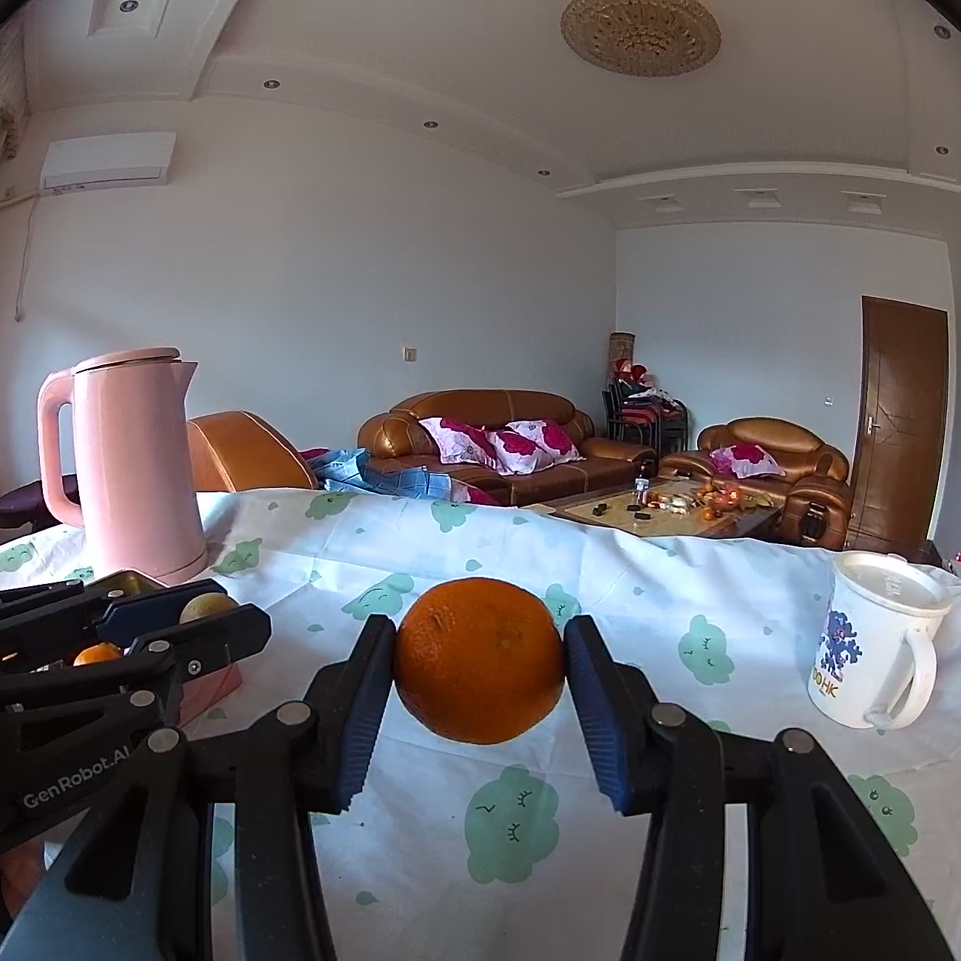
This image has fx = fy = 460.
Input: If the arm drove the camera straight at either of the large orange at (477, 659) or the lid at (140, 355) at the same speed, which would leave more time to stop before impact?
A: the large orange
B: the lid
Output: B
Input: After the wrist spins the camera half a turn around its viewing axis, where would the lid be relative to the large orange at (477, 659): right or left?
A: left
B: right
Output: B
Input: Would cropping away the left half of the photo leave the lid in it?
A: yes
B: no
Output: B
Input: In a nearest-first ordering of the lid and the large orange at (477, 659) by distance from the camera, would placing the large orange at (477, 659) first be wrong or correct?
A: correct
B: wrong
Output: A
